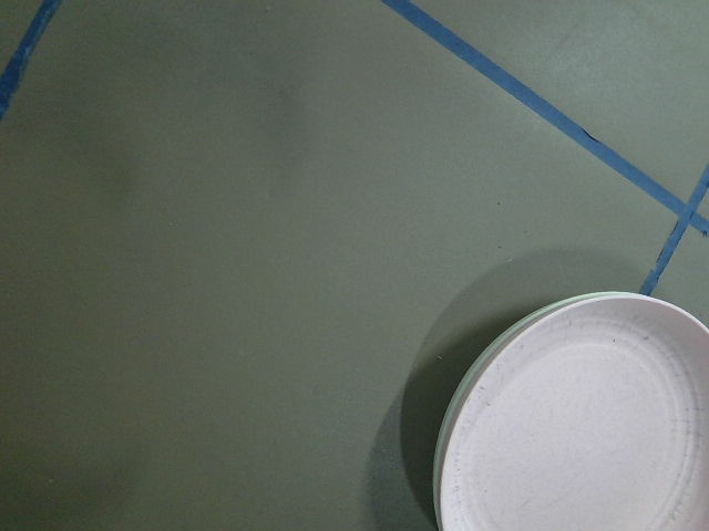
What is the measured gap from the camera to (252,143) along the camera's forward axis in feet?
0.957

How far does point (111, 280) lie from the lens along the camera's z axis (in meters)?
0.284

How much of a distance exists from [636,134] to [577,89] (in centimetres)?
5.4

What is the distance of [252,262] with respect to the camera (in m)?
0.299

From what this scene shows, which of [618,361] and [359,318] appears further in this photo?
[618,361]

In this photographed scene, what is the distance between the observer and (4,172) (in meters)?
0.266

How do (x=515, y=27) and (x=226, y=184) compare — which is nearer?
(x=226, y=184)

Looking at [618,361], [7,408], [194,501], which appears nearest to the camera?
[7,408]

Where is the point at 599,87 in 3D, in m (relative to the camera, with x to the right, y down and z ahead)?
(0.160, -0.118, 0.336)

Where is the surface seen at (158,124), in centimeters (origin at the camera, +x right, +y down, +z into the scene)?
(-10.6, -7.8, 28.0)

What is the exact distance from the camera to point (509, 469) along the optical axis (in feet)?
1.105

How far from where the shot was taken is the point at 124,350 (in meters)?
0.290

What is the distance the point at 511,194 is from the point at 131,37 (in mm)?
238

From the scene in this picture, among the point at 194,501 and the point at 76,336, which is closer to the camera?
the point at 76,336

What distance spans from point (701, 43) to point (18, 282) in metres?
0.452

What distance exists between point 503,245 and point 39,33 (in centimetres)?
28.7

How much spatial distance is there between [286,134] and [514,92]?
146 mm

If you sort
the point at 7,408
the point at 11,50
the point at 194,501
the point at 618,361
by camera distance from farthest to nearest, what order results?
the point at 618,361 > the point at 194,501 > the point at 7,408 > the point at 11,50

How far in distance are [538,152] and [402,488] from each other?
236mm

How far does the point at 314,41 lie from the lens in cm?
29.2

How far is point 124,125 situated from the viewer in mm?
276

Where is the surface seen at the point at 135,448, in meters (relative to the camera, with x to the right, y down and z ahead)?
(-0.127, 0.104, 0.298)

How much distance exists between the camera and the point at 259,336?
0.305 metres
